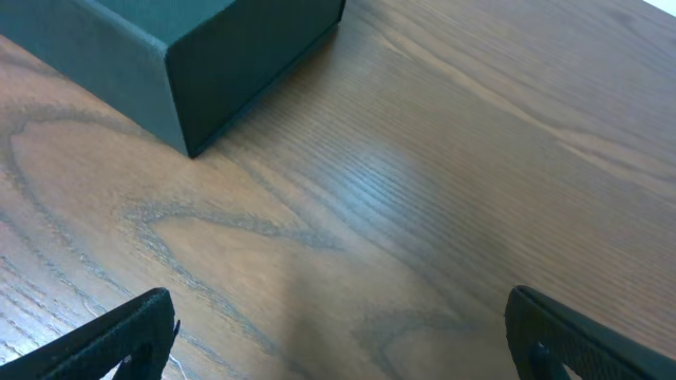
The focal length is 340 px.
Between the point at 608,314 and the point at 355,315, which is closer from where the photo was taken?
the point at 355,315

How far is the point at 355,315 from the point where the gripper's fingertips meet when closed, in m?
0.093

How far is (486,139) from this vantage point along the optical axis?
26.3cm

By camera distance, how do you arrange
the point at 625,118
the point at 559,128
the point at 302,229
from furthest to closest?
the point at 625,118 > the point at 559,128 > the point at 302,229

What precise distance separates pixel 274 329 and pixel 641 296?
0.240 m

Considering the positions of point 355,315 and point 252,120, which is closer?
point 355,315

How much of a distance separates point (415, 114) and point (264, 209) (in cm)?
13.8

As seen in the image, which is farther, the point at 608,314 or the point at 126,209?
the point at 608,314

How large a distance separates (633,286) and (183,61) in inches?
11.90

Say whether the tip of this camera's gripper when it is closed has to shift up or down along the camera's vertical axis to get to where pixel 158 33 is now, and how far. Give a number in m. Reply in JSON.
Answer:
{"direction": "up", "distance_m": 0.098}

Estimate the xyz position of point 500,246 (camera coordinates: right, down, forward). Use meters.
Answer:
(0.107, 0.038, 0.220)

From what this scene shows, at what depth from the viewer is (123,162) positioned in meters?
0.194

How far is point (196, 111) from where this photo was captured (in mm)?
180

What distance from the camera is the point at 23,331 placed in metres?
0.149

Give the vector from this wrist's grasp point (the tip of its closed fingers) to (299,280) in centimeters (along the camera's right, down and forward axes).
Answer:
(-1.9, 1.4, 8.9)

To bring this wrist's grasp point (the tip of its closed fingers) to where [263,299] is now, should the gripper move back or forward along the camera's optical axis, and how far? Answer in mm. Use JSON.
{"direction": "forward", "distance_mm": 80}

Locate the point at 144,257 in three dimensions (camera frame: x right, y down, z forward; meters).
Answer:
(-0.097, 0.035, 0.173)

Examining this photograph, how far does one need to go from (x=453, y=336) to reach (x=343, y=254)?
2.92 inches

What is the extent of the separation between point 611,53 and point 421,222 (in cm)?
33.1

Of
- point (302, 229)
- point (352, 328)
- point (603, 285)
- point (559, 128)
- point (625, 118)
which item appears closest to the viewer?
point (352, 328)

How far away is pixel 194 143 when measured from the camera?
0.196 metres

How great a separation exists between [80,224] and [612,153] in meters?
0.385

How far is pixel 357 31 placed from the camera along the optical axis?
29.3 cm

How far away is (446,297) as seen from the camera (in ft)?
0.643

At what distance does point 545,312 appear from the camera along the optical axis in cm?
7.6

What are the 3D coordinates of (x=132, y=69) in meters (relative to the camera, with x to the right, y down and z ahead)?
(-0.094, -0.055, 0.157)

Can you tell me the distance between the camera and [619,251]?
9.39 inches
